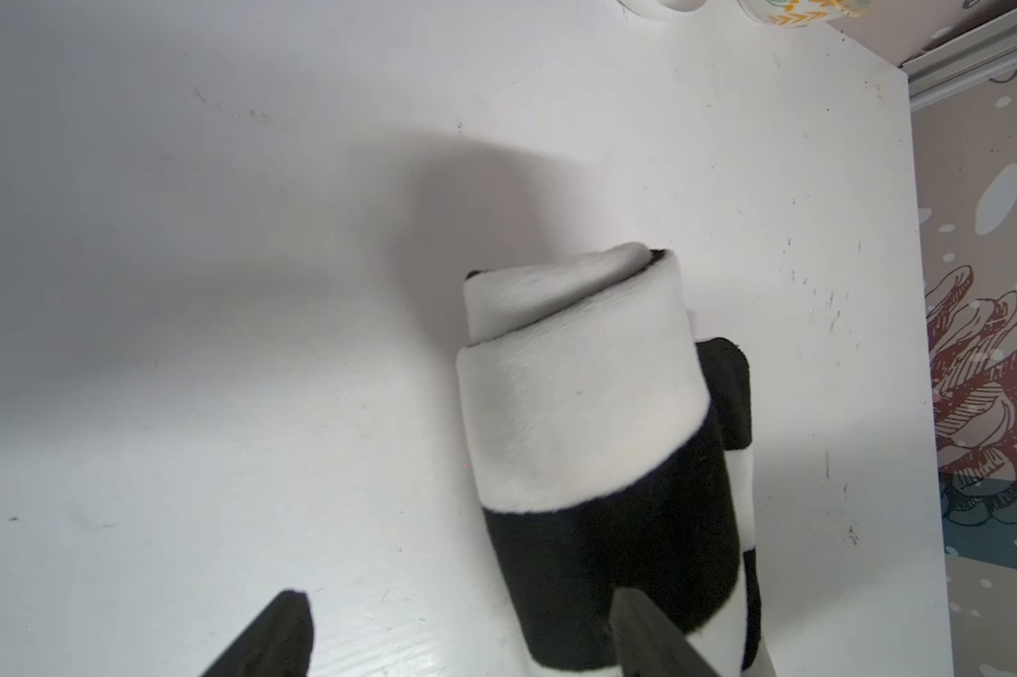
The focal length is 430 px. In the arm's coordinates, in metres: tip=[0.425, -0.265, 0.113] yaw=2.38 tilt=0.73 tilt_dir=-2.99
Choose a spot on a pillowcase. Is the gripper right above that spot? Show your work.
Pillowcase: at (584, 414)
Where the gripper would land: (355, 513)
Offset right in the picture: about 0.049 m
Offset up in the picture: about 0.038 m
Picture right, in the arm's axes = (cos(yaw), sin(yaw)) = (cos(2.38), sin(2.38)) = (-0.724, 0.690)
Picture up, in the arm's axes = (-sin(yaw), cos(yaw)) = (-0.690, -0.724)
Move = offset right * picture right + offset up * picture up = 0.049 * (-0.724, 0.690) + 0.038 * (-0.690, -0.724) = (-0.062, 0.006) m
Goal = tip + move = (0.425, -0.265) + (-0.062, 0.006) = (0.363, -0.259) m
Length of the move = sqrt((-0.062)^2 + 0.006^2) = 0.062 m
Lined up (within 0.02 m)? 0.062 >= 0.02, so no
